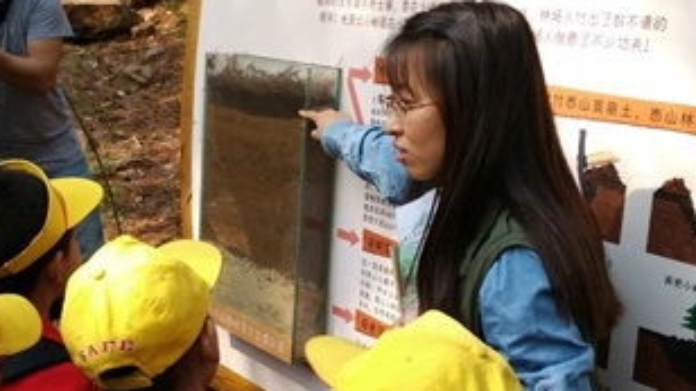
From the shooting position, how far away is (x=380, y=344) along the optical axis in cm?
136

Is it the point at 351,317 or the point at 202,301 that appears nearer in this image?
the point at 202,301

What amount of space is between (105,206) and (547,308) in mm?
6118

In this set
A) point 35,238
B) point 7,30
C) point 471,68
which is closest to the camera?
point 471,68

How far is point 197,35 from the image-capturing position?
124 inches

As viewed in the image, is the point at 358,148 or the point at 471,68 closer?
the point at 471,68

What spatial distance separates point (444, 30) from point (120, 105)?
812 centimetres

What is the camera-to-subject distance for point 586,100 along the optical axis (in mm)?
2087

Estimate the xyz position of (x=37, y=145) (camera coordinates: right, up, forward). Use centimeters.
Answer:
(-115, 18, 353)

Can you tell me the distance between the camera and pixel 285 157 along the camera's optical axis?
9.17ft

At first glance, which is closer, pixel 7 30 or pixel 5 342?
pixel 5 342

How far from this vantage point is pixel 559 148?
1931 mm

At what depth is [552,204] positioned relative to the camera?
187 centimetres

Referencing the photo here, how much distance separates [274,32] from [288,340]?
0.91 meters

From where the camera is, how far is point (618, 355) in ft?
6.83

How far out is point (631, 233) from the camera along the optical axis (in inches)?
80.4

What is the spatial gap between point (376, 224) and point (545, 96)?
786mm

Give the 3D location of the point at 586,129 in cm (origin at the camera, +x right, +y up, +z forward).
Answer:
(50, 14, 210)

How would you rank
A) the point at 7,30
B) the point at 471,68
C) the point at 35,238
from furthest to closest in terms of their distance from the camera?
the point at 7,30
the point at 35,238
the point at 471,68

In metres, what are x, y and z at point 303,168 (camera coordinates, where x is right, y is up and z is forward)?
(-0.13, 0.08, 2.73)

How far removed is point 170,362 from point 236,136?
1.30 metres

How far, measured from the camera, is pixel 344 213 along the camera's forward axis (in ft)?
8.82

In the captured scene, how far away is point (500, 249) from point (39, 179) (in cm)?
126
